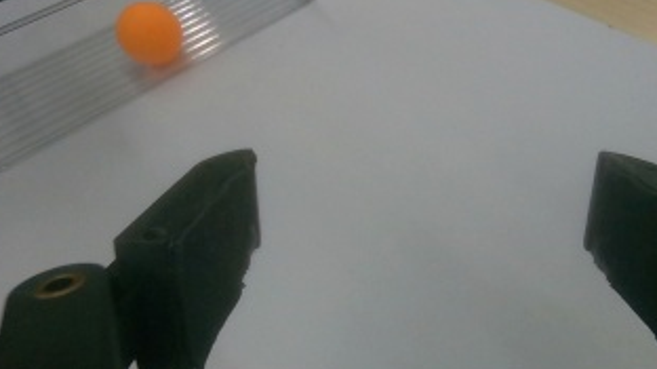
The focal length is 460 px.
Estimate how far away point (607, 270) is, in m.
0.091
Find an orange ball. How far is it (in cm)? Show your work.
Location: (146, 26)
Edge pixels: (149, 3), (149, 64)
Span in the image = 64 - 3 = 61 px
Real span ≈ 3.9 cm
Depth = focal length · real span / span in the image = 460 · 3.9 / 61 = 29.4 cm
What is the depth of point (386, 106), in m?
0.282
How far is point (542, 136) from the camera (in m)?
0.258
